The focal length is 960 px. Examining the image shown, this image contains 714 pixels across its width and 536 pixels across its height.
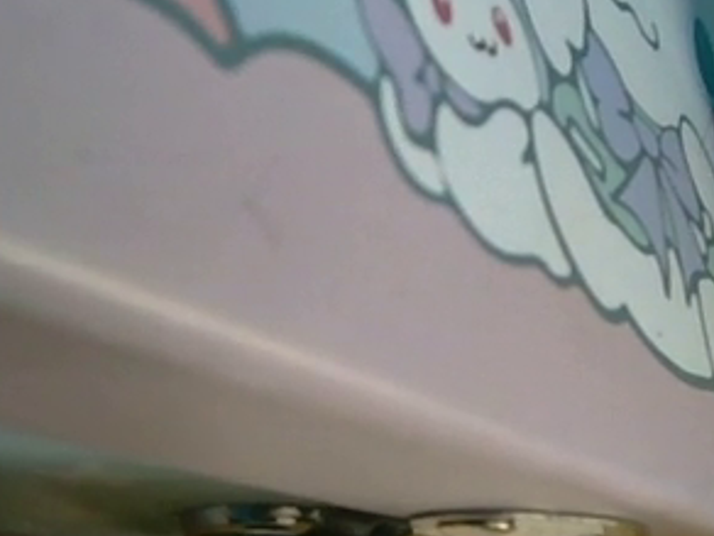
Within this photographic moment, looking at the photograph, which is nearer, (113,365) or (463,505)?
(113,365)

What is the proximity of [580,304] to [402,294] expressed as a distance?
0.061 feet

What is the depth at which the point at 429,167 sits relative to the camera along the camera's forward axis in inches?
2.22

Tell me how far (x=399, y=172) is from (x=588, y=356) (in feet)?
0.066

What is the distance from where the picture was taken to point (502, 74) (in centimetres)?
6.6

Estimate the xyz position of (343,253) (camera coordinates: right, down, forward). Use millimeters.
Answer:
(-1, -1, 50)

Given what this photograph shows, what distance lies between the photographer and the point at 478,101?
6.2cm

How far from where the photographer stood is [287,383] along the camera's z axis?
46 mm

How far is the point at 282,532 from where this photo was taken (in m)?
0.077

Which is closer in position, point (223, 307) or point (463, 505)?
point (223, 307)

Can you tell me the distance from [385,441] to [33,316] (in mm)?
22

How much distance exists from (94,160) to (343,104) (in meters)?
0.016

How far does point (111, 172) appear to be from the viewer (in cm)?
4.1

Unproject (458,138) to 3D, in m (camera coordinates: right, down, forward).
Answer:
(0.006, -0.008, 0.059)

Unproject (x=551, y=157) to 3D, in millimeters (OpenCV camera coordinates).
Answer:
(14, -8, 68)

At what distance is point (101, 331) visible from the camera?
0.040 meters

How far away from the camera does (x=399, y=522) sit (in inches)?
2.98

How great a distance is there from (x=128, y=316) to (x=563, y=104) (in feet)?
0.140

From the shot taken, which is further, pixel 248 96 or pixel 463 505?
pixel 463 505

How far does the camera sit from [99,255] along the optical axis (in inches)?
1.54

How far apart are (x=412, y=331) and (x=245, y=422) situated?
1.0 cm
